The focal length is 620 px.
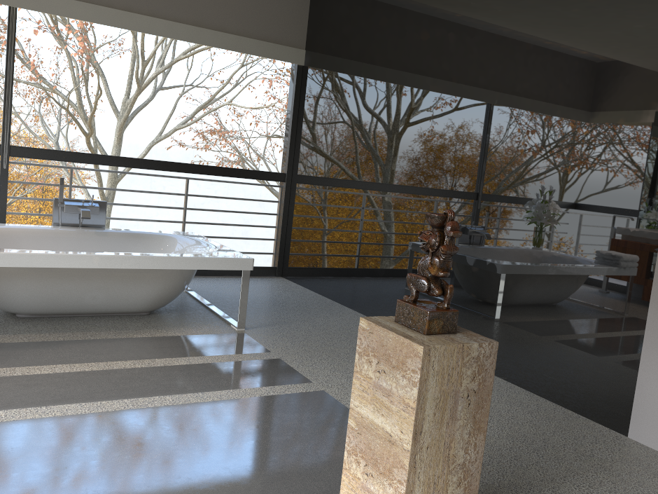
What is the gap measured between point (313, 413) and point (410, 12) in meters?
3.22

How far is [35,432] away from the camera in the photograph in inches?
97.4

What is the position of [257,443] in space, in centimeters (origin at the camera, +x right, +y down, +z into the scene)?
(-30, 82, 259)

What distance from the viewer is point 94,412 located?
2.72 m

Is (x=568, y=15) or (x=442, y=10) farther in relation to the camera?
(x=442, y=10)

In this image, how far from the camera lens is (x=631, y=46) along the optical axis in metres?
3.14

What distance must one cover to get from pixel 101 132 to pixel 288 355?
4.36 m

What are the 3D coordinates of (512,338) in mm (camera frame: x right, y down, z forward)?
(1112, 550, 3770)

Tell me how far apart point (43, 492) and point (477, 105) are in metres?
3.30

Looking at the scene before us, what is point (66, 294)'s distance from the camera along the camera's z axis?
13.0ft

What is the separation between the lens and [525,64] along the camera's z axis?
3.74 m

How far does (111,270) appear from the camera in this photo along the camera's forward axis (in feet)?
13.1

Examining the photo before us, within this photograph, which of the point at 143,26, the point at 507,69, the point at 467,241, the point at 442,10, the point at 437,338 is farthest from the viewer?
the point at 143,26

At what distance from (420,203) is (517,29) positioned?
1366 mm

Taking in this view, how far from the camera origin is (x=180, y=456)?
2409mm

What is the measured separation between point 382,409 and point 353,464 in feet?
0.84

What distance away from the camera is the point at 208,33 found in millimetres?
5713

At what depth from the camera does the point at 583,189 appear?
336 centimetres

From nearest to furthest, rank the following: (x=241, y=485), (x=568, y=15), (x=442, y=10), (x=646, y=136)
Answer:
(x=241, y=485) → (x=646, y=136) → (x=568, y=15) → (x=442, y=10)

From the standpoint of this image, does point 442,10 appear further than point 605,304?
Yes

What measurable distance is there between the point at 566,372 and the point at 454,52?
226 cm

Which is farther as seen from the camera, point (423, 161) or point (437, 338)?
point (423, 161)

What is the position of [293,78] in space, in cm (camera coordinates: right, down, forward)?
(-62, -296, 1084)
